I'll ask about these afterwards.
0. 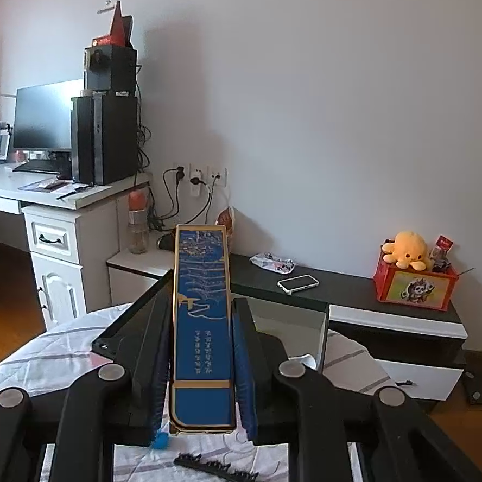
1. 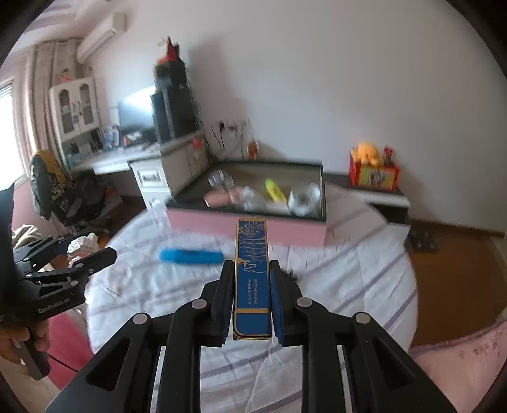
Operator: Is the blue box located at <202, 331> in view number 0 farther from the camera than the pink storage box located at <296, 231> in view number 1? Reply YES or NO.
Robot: NO.
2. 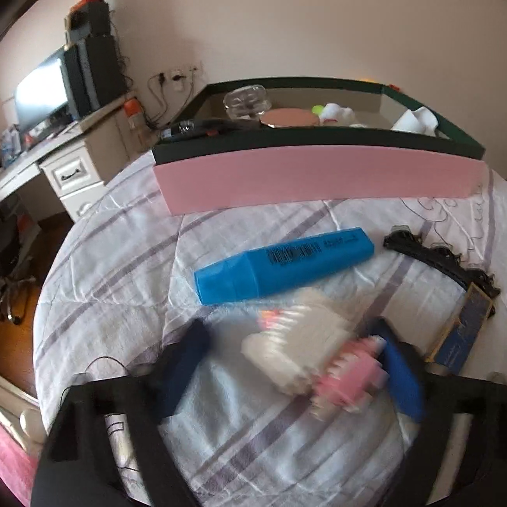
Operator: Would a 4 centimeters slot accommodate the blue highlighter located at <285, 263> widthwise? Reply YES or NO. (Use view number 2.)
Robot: YES.
